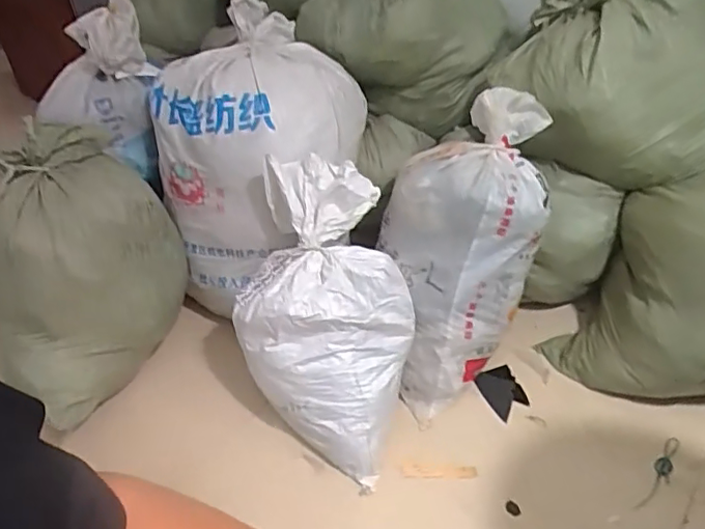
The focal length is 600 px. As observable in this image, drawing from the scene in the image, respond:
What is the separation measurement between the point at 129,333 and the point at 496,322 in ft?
2.610

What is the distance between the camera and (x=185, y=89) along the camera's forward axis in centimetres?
144.5

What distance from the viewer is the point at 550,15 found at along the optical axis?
1398mm

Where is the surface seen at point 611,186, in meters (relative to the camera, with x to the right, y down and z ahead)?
(0.573, -0.174, 1.378)

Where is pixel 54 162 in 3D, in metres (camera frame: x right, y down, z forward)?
(-0.659, -0.226, 1.284)

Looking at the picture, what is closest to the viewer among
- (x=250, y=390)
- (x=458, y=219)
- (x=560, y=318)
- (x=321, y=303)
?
(x=321, y=303)

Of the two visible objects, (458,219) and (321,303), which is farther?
(458,219)

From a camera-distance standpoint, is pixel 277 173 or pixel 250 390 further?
pixel 250 390

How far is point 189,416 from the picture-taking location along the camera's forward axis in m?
1.499

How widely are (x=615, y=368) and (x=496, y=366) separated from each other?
0.272 metres

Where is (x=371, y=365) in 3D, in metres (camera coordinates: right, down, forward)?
(0.037, 0.203, 1.209)

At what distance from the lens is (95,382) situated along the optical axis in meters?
1.356

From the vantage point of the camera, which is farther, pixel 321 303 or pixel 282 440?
pixel 282 440

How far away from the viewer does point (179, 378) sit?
156.7 cm

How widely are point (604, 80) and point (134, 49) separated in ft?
3.653

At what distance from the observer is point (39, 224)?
4.032ft

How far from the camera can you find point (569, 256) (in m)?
1.421

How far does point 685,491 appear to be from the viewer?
3.814 ft

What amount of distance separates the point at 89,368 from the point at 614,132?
1251mm

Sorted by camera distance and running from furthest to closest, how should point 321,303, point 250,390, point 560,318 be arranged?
point 560,318 > point 250,390 > point 321,303

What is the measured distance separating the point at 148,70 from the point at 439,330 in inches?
39.76

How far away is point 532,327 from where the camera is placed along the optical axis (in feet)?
5.005

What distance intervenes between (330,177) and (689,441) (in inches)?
34.82
